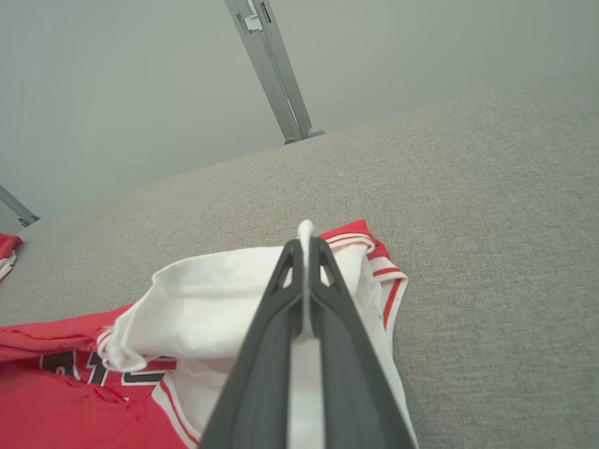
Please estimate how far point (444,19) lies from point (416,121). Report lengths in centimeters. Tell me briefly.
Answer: From point (444,19) to point (416,121) it is 31.2 cm.
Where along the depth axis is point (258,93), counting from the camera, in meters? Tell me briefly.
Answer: Point (258,93) is at a depth of 0.622 m.
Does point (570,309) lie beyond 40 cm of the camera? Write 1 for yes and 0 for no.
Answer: 0
